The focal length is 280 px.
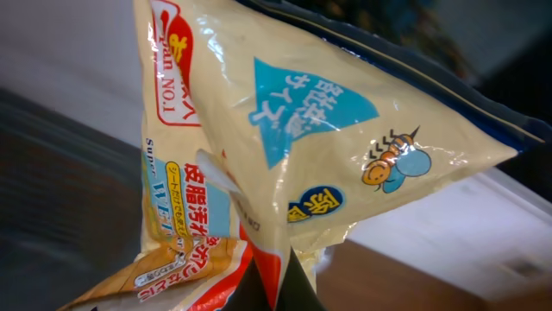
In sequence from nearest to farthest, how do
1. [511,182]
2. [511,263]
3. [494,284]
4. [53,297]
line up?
[53,297]
[511,182]
[511,263]
[494,284]

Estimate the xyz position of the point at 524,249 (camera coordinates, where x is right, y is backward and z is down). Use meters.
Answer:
(0.693, -0.775, 0.261)

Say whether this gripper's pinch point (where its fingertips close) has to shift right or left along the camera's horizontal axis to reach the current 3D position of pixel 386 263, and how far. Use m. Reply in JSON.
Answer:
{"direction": "right", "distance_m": 0.334}

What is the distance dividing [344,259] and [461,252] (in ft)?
1.190

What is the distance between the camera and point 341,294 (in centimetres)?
69.3

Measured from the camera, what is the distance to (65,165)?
544 mm

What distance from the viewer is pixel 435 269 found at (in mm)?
899

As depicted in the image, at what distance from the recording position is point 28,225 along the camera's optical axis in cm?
45.6

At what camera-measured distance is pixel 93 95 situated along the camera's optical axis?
22.23 inches

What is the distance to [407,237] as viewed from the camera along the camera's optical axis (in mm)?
795

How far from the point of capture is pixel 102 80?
1.775 feet

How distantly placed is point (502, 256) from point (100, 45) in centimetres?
113.2

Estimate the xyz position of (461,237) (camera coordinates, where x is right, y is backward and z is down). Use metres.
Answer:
(0.511, -0.767, 0.224)

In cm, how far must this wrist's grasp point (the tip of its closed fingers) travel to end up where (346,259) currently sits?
74.9

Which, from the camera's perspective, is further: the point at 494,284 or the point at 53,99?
the point at 494,284

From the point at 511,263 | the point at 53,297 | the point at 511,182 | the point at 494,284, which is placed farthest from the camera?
the point at 494,284

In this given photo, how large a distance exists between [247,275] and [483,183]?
0.733 metres

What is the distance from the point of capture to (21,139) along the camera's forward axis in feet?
1.738

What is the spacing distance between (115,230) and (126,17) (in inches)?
14.79

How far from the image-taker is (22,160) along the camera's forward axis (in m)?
0.509

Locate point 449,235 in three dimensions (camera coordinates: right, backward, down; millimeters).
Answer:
(479, -770, 220)

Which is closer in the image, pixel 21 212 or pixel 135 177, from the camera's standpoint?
pixel 21 212

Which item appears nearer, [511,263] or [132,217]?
[132,217]

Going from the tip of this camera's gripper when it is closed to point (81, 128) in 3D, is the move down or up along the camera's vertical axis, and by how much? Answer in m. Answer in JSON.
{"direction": "up", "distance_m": 0.094}

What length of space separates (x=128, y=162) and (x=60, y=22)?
28.5cm

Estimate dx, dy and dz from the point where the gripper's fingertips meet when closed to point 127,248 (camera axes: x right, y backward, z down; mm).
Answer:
(-274, -415, 136)

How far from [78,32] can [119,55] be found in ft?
0.237
